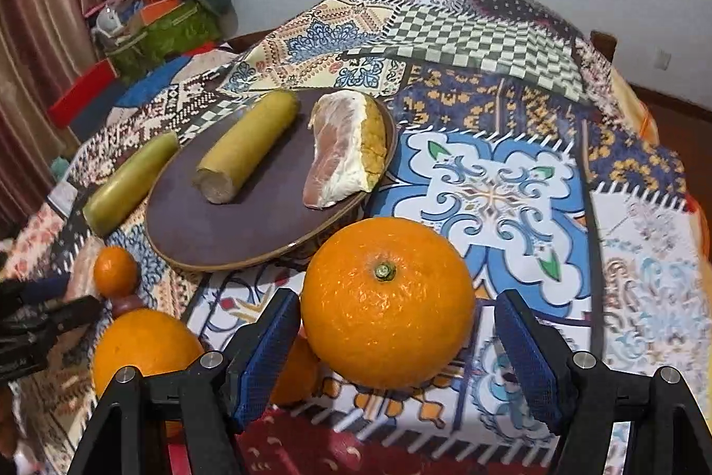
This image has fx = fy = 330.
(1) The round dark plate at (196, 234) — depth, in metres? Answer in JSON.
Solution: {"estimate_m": 0.178}
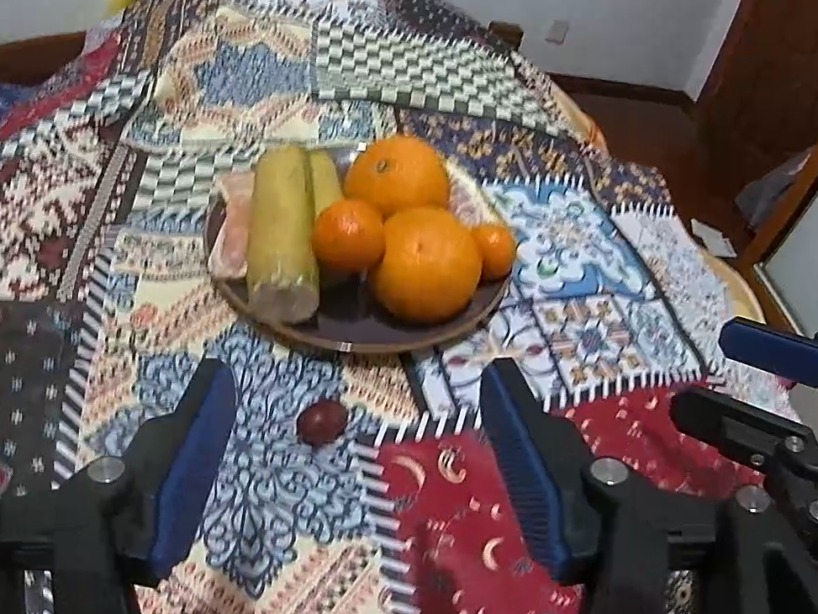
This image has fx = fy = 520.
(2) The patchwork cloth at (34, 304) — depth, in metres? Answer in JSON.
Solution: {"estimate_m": 0.241}
